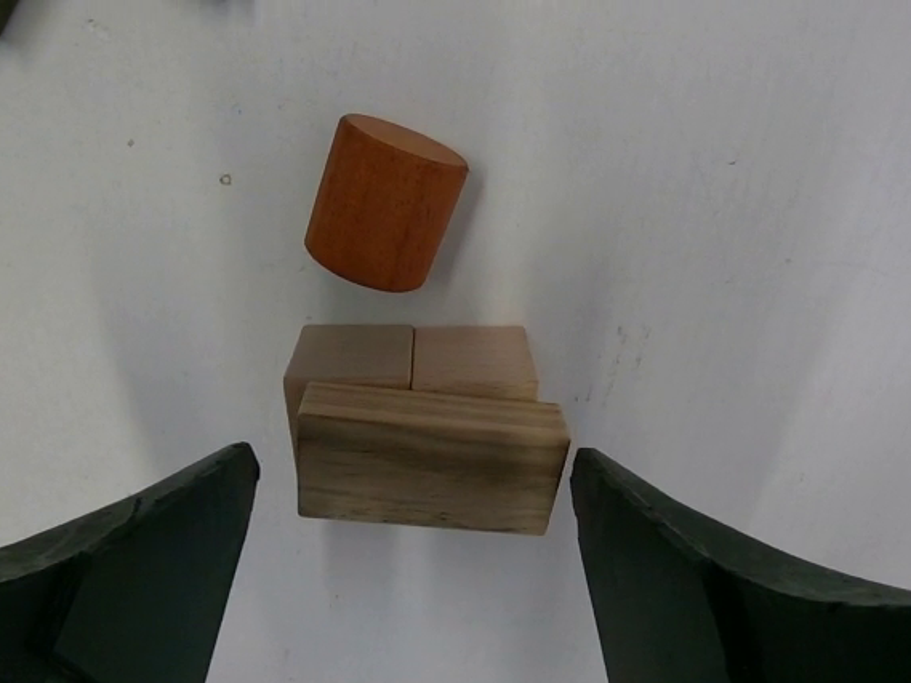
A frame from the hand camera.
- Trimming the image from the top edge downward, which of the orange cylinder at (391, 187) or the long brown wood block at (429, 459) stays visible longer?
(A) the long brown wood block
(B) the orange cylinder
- (A) the long brown wood block
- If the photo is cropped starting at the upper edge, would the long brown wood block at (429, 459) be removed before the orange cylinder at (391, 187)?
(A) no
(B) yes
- (A) no
